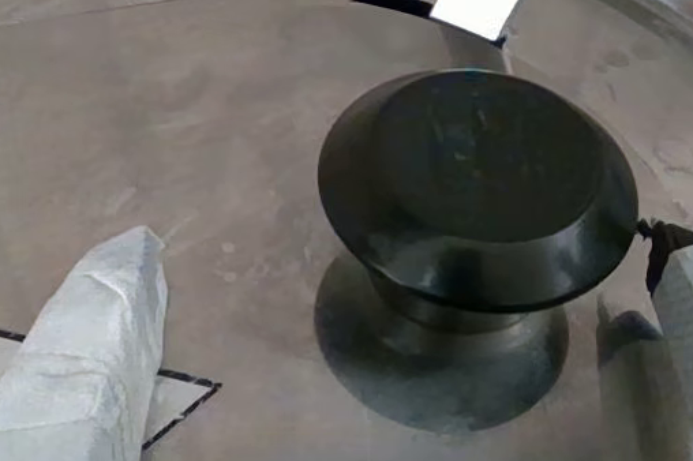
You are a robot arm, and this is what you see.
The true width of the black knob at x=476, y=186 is 4.1 centimetres.
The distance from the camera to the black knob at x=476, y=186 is 11.4 centimetres.
